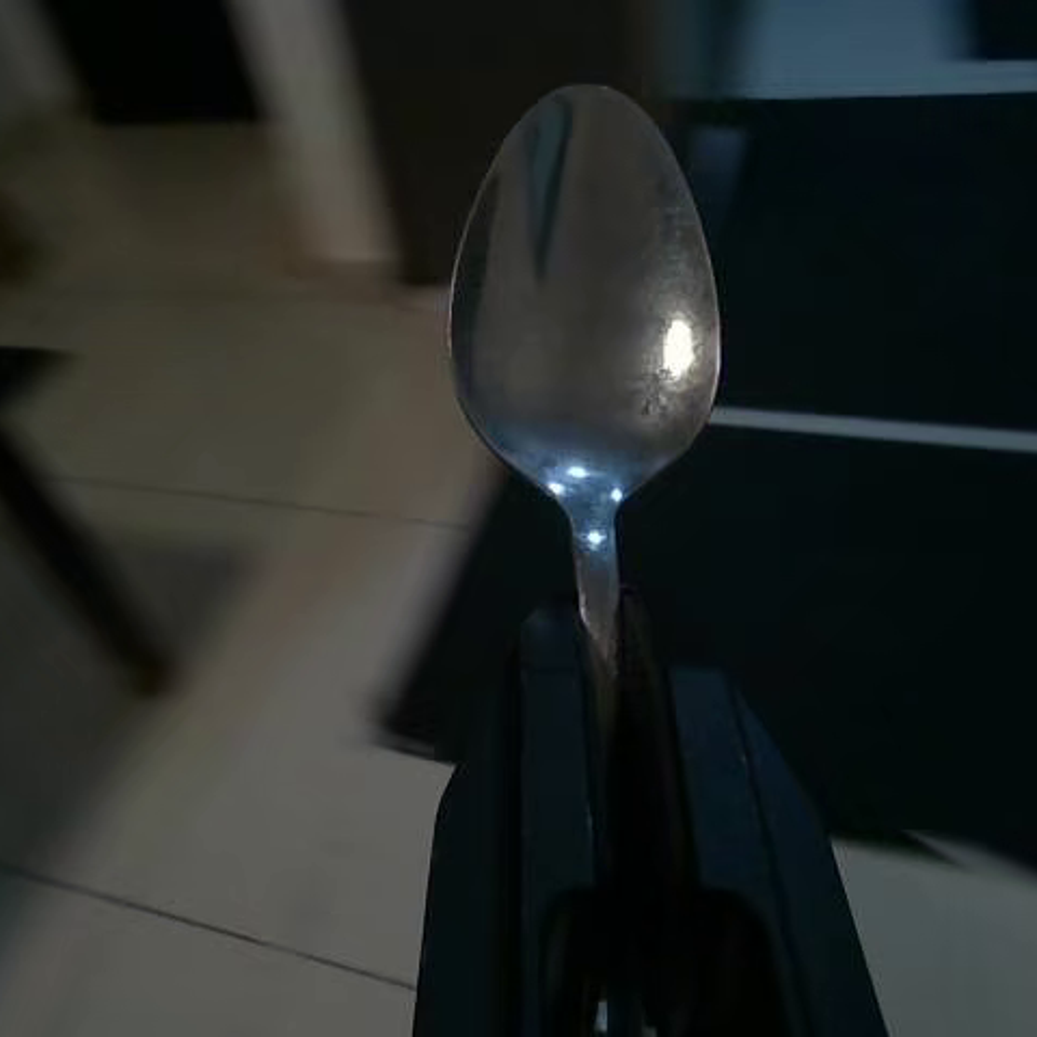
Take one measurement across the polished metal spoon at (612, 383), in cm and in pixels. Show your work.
True size ≈ 4.0 cm
Endpoints: (456, 383), (716, 383)
Size in pixels = 716 - 456 = 260 px
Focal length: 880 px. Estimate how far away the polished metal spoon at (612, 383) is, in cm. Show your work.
Depth = focal length × true size / size in pixels = 880 × 4.0 / 260 = 13.5 cm
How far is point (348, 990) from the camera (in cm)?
78.5
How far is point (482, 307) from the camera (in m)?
0.130
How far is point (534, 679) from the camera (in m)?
0.087
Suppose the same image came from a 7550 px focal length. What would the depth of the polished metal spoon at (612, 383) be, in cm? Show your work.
Depth = focal length × true size / size in pixels = 7550 × 4.0 / 260 = 116.2 cm
